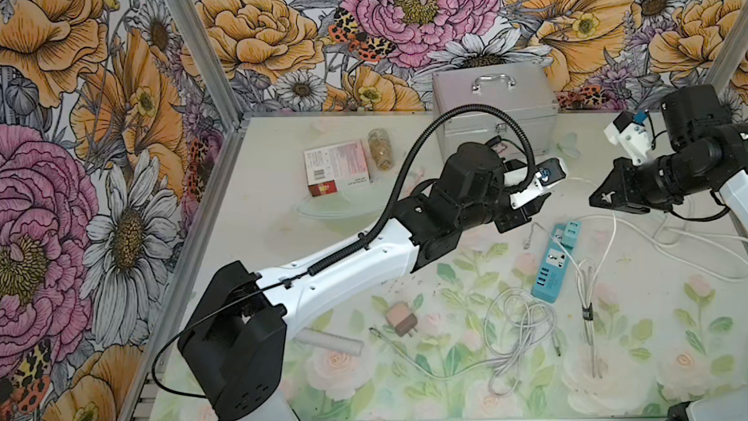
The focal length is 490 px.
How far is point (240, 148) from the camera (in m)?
1.188
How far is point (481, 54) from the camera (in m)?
1.134
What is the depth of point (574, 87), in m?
1.219
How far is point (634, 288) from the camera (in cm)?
93.9
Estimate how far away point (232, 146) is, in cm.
122.5
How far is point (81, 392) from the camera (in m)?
0.758
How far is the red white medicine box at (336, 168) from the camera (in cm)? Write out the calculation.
Actual size ≈ 13.8 cm
Opposite edges: (305, 175), (367, 161)
Size in the image = √((367 - 305)² + (175 - 161)²) = 64 px
Distance = focal length × actual size / size in the image = 490 × 13.8 / 64 = 105.7 cm
